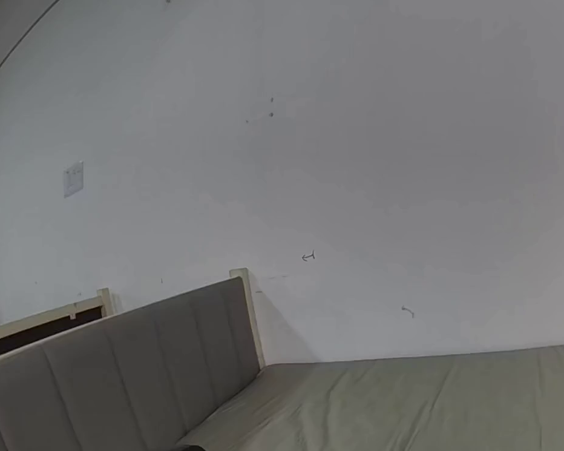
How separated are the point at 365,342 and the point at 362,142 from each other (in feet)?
2.26

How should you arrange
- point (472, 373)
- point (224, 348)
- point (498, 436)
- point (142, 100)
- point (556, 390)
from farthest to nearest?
1. point (142, 100)
2. point (224, 348)
3. point (472, 373)
4. point (556, 390)
5. point (498, 436)

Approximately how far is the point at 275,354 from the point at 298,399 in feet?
1.23

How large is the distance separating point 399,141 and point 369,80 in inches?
9.80

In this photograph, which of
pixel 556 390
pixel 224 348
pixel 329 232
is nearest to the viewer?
pixel 556 390

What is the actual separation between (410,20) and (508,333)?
1155 millimetres

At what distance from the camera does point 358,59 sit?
1134 millimetres

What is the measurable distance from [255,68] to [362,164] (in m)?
0.60

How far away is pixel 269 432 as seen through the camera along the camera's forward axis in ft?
2.43

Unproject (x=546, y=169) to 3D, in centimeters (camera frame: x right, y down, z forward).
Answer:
(81.6, -22.3, 87.0)

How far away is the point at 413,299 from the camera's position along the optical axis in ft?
3.45

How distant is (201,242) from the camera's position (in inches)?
55.10

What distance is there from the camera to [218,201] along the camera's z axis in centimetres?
136.5

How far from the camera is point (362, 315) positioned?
1125 millimetres

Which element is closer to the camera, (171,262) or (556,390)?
(556,390)

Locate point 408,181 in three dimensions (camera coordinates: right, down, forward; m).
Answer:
(0.398, -0.152, 1.064)

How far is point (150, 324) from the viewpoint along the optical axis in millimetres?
824

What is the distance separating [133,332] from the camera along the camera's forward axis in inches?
30.23

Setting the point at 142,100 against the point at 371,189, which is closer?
the point at 371,189

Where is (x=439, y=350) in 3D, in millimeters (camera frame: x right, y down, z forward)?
(516, 415, 1007)

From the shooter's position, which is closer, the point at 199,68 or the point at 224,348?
the point at 224,348

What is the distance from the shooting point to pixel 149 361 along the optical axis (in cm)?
78.5

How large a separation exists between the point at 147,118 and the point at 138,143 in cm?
11.6
